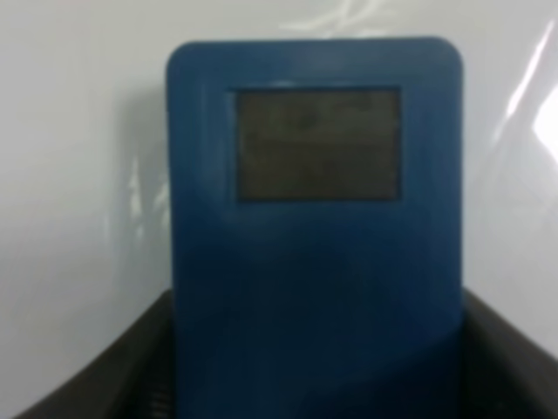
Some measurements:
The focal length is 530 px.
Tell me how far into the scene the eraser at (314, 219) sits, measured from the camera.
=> Looks like 9.5 cm.
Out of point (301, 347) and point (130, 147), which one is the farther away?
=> Point (130, 147) is deeper.
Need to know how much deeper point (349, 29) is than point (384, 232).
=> 5.1 cm more distance.
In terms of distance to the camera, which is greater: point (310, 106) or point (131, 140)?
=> The farther one is point (131, 140).
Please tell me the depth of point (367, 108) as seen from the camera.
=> It's roughly 9.3 cm from the lens.
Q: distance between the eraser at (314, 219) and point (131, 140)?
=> 7.1 cm
